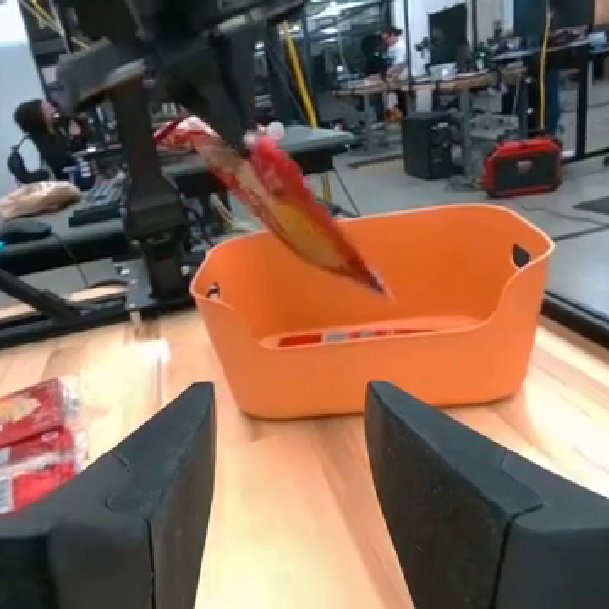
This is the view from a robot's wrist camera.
Which side of the frame, left or right, is free of the basket at <438, 347>?
left
After exchanging the two side halves of this picture, would the right half contain the part of the basket at <438, 347>?
no
